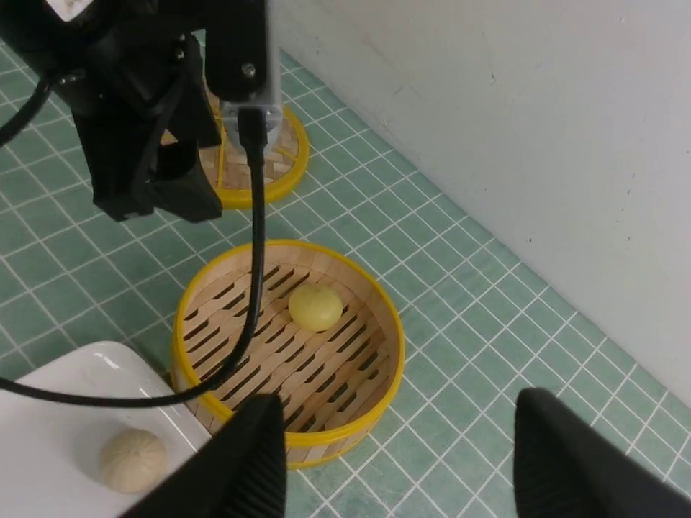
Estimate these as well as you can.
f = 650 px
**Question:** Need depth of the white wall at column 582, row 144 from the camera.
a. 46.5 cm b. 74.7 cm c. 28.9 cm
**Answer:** b

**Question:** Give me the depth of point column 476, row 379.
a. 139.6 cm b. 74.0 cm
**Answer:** b

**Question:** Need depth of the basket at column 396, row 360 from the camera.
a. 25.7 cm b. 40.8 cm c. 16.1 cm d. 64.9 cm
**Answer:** d

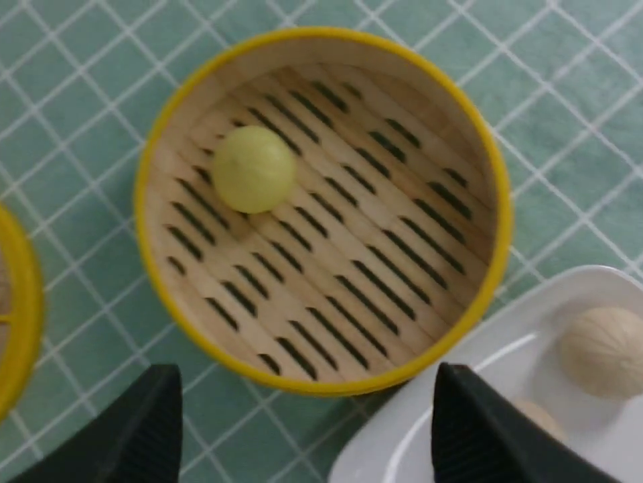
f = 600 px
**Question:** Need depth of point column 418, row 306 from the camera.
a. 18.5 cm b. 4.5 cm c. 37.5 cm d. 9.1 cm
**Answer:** c

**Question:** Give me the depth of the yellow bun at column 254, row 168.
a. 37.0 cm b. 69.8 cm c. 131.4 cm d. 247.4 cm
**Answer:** a

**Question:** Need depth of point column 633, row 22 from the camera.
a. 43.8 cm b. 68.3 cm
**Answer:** a

